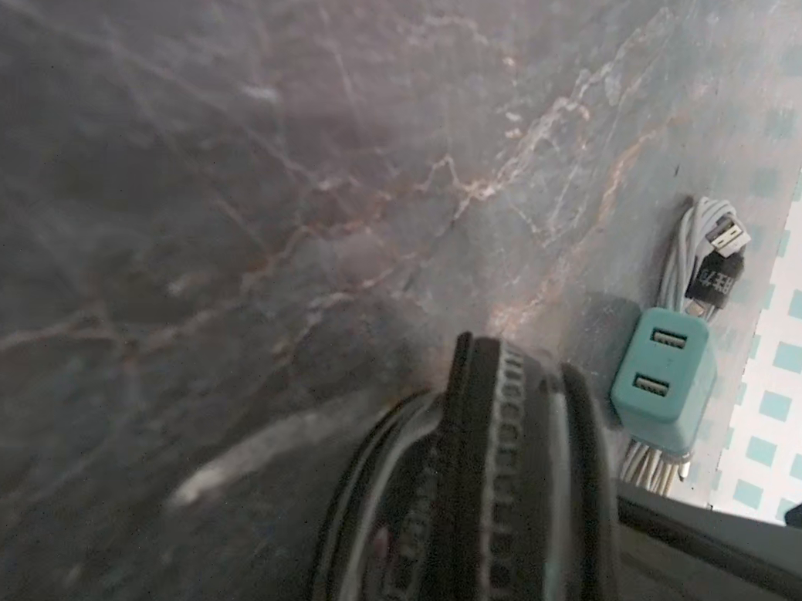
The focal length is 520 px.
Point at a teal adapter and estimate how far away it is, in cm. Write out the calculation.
Location: (668, 371)
Edge pixels: (643, 442), (687, 314)
Apparent span = √((687 - 643)² + (442 - 314)²) = 135 px
Physical span ≈ 4.8 cm
Depth = focal length · physical span / apparent span = 520 · 4.8 / 135 = 18.5 cm
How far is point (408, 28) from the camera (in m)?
0.072
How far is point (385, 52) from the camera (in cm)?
7.0
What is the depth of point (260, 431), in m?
0.070
